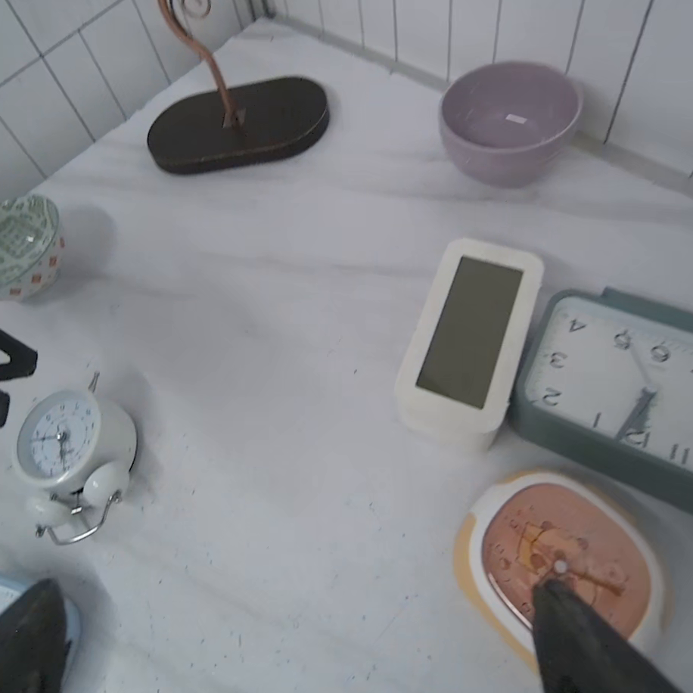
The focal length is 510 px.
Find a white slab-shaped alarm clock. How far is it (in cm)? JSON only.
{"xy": [466, 347], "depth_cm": 35.2}
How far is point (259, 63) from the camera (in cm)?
67.8
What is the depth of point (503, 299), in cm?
36.5
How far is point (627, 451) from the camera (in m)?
0.30
